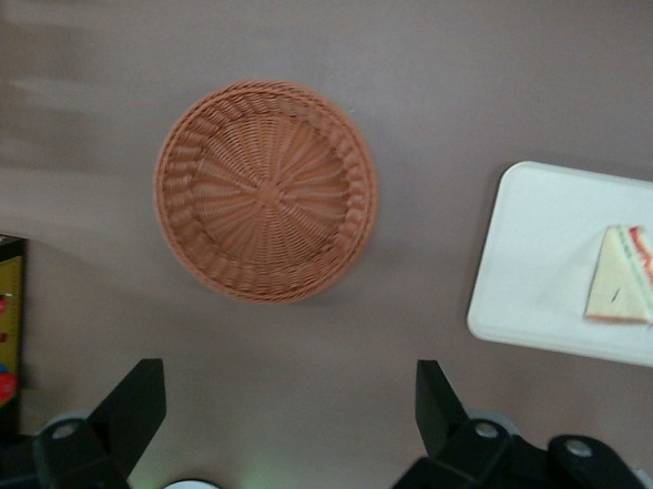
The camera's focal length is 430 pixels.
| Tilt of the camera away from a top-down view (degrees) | 13 |
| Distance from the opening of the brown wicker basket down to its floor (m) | 0.05 |
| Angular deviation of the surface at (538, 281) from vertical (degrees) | 89 |
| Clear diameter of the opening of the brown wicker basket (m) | 0.27 |
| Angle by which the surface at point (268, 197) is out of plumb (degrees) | 89 |
